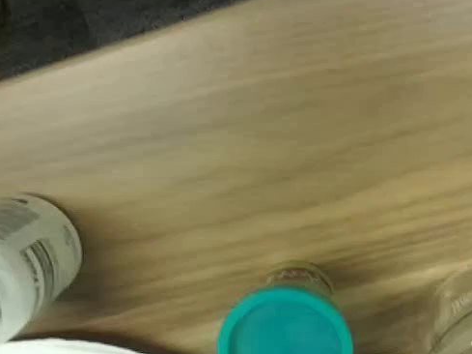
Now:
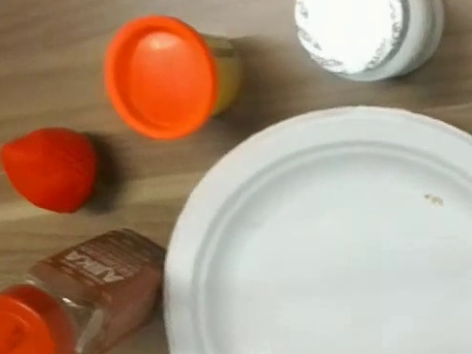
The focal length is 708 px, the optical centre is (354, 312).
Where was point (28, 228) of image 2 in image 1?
out of view
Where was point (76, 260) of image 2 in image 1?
out of view
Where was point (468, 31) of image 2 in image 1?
[111, 244]
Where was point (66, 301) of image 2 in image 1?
out of view
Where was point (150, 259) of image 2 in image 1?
out of view
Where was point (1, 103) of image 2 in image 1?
out of view
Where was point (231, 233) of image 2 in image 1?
out of view
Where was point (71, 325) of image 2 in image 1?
out of view
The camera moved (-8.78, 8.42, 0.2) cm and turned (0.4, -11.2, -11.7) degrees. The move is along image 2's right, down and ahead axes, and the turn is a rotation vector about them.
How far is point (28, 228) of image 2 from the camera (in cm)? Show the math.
Match in image 1: out of view, so can't triangulate
Depth by eye ~ 41.6 cm
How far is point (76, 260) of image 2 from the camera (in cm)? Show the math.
Match in image 1: out of view, so can't triangulate
Depth by eye ~ 34.4 cm
